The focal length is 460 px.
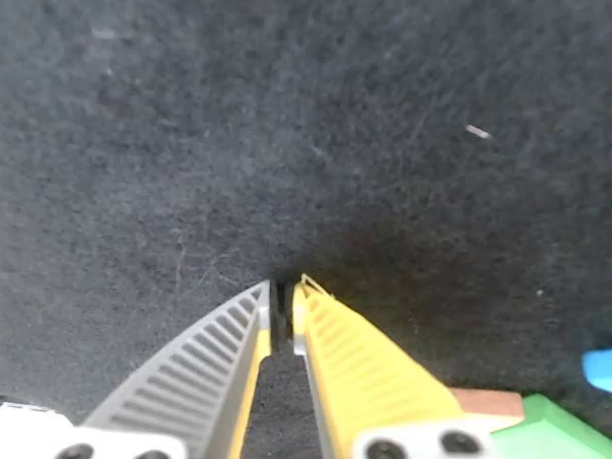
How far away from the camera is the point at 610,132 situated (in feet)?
0.225

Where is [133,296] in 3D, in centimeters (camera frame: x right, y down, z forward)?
(-4.5, 1.7, 12.0)

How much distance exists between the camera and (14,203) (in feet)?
0.341

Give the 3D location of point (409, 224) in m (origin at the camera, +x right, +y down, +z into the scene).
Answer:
(0.019, -0.001, 0.087)

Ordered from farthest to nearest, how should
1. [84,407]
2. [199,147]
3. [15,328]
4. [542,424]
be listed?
[84,407], [15,328], [542,424], [199,147]

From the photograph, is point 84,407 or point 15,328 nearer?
point 15,328

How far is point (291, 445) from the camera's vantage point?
168 mm

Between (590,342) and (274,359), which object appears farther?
(274,359)

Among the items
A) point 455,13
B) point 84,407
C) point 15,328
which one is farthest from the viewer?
point 84,407

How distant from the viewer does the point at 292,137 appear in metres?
0.079

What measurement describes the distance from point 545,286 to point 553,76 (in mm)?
44

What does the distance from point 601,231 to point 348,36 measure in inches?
2.16

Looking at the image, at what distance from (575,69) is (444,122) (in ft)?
0.060

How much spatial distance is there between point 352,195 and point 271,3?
0.115 ft

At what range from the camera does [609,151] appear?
0.231ft

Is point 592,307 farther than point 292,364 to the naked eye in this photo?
No

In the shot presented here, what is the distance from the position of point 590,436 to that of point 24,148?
146 millimetres

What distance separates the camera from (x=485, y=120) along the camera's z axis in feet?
0.231

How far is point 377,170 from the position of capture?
80mm

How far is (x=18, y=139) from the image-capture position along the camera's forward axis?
0.296 feet

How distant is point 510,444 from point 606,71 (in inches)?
3.75

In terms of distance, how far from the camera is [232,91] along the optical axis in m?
0.075

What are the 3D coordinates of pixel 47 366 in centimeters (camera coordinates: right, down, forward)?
(-9.1, 4.8, 16.2)
